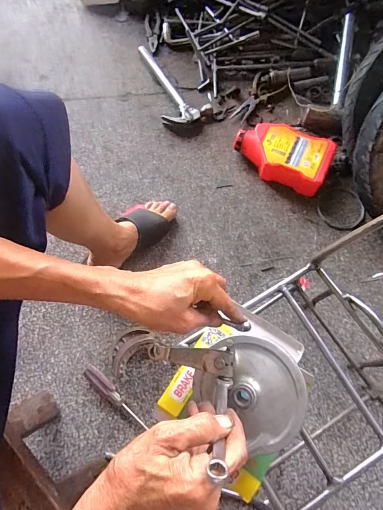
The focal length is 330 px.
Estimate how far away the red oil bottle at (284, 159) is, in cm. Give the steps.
Edge pixels: (235, 137), (327, 172)
True size: about 22.4 cm
Apparent size = sqrt((327 - 235)^2 + (172 - 137)^2) = 98 px
Distance = focal length * true size / apparent size = 330 * 22.4 / 98 = 75.4 cm
